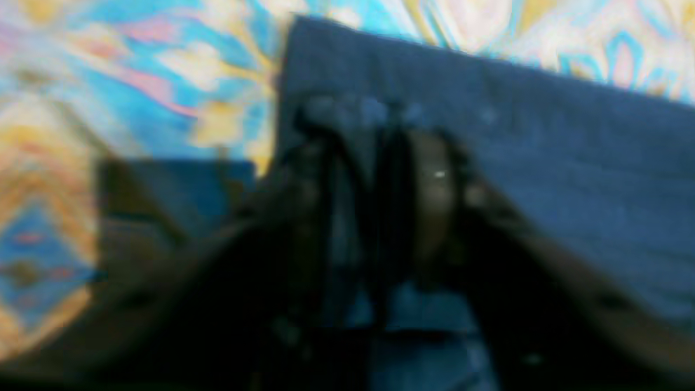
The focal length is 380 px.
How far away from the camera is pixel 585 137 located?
129 millimetres

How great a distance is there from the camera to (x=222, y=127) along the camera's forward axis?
12.0 centimetres

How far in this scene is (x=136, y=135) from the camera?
117 mm

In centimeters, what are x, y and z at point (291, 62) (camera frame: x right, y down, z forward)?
(-1.7, -4.1, 11.7)

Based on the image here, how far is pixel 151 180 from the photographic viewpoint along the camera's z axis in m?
0.119

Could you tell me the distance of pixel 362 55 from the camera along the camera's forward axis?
0.118 metres

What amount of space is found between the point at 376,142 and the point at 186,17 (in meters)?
0.066

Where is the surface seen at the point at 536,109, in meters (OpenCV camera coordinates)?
(0.066, -0.030, 0.125)

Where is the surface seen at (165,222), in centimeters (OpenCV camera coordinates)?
(-5.4, 0.8, 12.2)

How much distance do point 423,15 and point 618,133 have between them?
0.275 ft

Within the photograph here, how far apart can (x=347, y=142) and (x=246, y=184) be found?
0.118 feet

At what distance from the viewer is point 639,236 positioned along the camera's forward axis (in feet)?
0.456

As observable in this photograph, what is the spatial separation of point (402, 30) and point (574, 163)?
0.254ft

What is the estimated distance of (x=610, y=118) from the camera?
12.9 cm

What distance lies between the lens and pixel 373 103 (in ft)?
0.370

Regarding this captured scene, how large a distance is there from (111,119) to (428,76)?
96 millimetres

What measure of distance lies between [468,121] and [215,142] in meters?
0.081

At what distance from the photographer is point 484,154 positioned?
0.414ft
